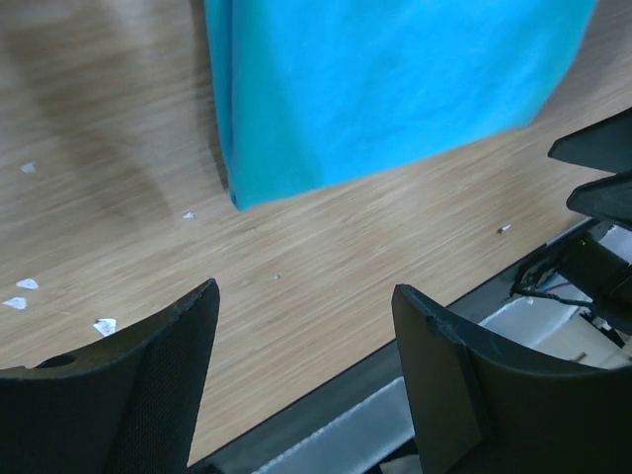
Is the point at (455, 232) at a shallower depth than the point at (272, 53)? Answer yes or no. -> no
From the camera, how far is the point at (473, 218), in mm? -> around 324 mm
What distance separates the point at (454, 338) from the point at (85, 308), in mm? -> around 158 mm
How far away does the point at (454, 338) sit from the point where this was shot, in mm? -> around 89 mm
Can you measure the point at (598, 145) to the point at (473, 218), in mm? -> around 102 mm
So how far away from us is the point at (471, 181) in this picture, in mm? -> around 281 mm
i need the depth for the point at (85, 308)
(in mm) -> around 171 mm
